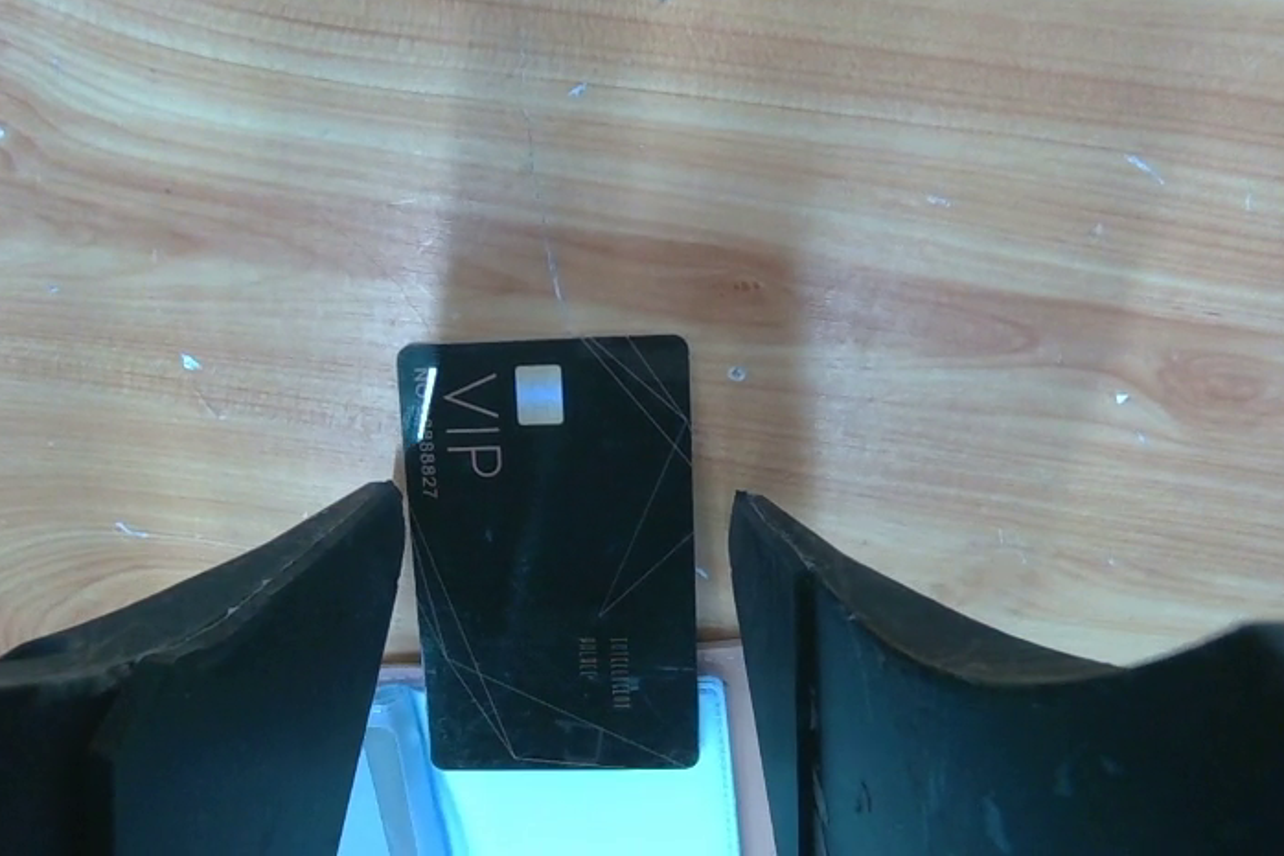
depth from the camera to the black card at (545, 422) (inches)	5.8
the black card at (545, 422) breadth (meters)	0.053
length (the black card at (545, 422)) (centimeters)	8.4
